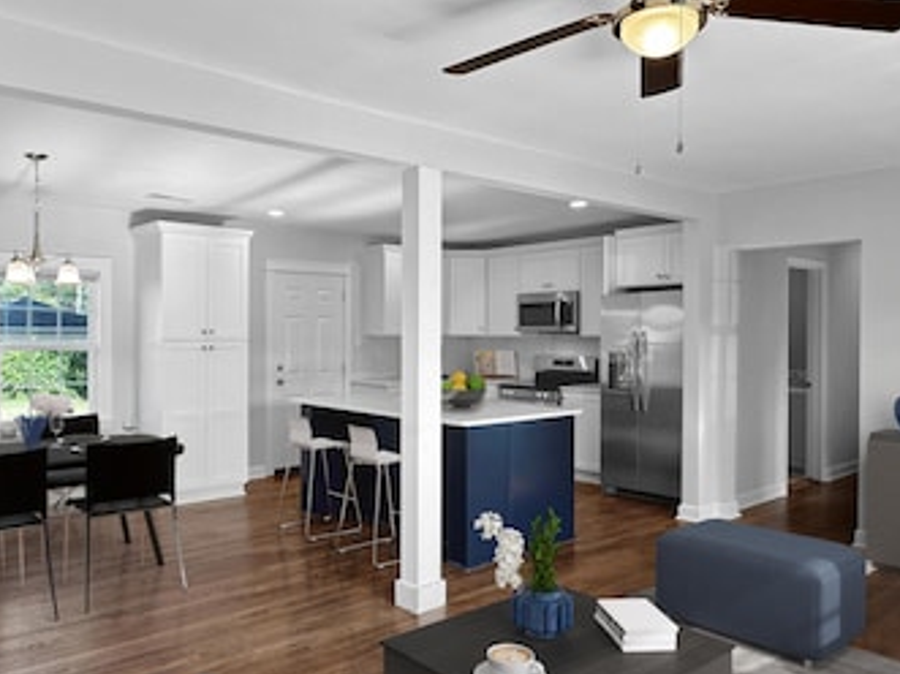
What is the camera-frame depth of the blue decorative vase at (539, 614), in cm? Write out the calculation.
Opposite edges: (513, 614), (574, 614)
Physical size across the line of sight ≈ 20.1 cm
Size in the image = 574 − 513 = 61 px
Focal length ≈ 760 px
Depth = focal length × physical size ÷ size in the image = 760 × 20.1 ÷ 61 = 250.4 cm
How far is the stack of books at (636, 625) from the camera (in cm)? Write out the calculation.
Opposite edges: (598, 623), (677, 624)
Physical size across the line of sight ≈ 25.2 cm
Size in the image = √((677 − 598)² + (624 − 623)²) = 79 px
Depth = focal length × physical size ÷ size in the image = 760 × 25.2 ÷ 79 = 242.4 cm
